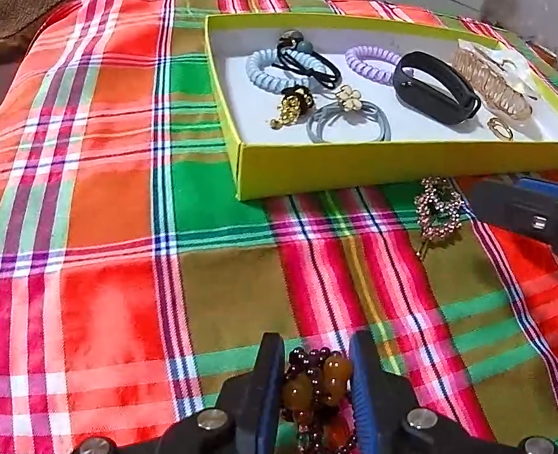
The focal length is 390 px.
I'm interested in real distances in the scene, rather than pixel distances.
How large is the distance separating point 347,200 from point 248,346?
9.2 centimetres

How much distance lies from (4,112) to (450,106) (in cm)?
30.3

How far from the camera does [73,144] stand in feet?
0.645

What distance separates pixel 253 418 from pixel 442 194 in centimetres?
16.5

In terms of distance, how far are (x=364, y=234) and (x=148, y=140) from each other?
4.98 inches

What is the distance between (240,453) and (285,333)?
0.079 m

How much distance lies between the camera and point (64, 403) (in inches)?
4.66

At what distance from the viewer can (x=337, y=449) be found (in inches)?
4.37

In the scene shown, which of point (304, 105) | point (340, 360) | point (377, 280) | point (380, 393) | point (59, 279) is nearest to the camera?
point (380, 393)

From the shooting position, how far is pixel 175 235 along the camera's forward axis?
6.66 inches

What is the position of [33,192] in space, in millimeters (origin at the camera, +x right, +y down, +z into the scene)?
(-128, -19, 174)

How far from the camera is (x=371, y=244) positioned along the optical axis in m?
0.179

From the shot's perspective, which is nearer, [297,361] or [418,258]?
[297,361]

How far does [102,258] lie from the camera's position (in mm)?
157

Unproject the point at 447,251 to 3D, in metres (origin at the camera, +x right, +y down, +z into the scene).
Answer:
(0.085, 0.012, 0.184)

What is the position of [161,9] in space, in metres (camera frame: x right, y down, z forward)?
(-0.110, -0.195, 0.303)

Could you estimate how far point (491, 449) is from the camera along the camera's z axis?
0.216 feet

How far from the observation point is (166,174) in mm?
190

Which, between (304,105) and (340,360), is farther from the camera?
(304,105)

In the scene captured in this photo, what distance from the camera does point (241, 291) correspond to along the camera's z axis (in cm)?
15.7

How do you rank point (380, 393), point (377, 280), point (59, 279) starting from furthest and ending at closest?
1. point (377, 280)
2. point (59, 279)
3. point (380, 393)

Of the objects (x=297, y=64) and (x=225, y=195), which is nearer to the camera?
(x=225, y=195)

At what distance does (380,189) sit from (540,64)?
0.378 metres
